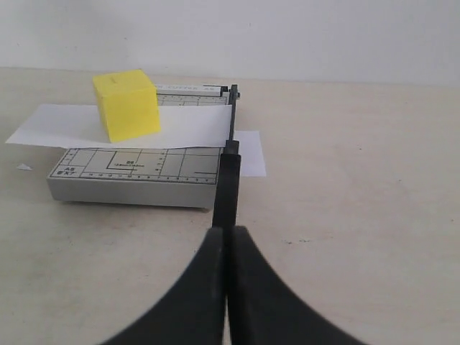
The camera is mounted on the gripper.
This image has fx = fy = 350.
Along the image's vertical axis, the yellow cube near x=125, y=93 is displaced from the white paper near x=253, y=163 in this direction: up.
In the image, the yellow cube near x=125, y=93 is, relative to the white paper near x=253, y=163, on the left.
